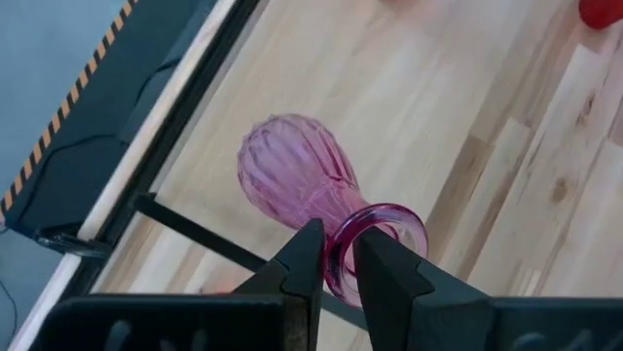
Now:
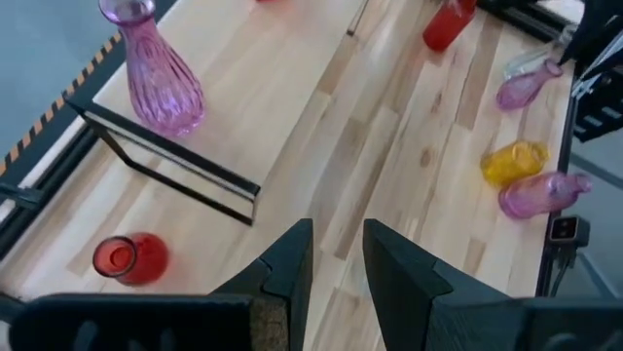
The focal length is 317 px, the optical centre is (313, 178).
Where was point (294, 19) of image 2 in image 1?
[435, 26]
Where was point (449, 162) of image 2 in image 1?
[591, 195]
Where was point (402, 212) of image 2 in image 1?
[522, 262]
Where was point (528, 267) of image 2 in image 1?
out of view
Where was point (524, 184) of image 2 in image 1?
out of view
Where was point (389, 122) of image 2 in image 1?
[518, 140]
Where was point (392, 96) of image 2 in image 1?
[526, 101]
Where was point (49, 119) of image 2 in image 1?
[93, 70]
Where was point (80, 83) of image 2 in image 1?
[119, 27]
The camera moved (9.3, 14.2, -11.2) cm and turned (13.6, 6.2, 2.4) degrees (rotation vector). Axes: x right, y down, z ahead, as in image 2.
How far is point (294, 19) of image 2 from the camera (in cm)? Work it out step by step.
Same point in image 1: (435, 26)
Lens distortion: small
With the camera's turn undone = (435, 26) rotated by (-13.6, -6.2, -2.4) degrees = (385, 110)
Parallax in x = 385 - 294 = 91 px
Pixels from centre = 385 - 313 = 72 px
Depth = (focal length * move right - pixels from centre * move ahead) / parallax = (317 * 9.3 - 72 * (-11.2)) / 91 = (2948.1 - (-806.4)) / 91 = 3754.5 / 91 = 41.3 cm
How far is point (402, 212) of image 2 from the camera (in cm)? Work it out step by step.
Same point in image 1: (522, 262)
Lens distortion: small
With the camera's turn undone = (522, 262) rotated by (-13.6, -6.2, -2.4) degrees = (497, 332)
Parallax in y = 332 - 212 = 120 px
Pixels from centre = 332 - 178 = 154 px
Depth = (focal length * move down - pixels from centre * move ahead) / parallax = (317 * 14.2 - 154 * (-11.2)) / 120 = (4501.4 - (-1724.8)) / 120 = 6226.2 / 120 = 51.9 cm
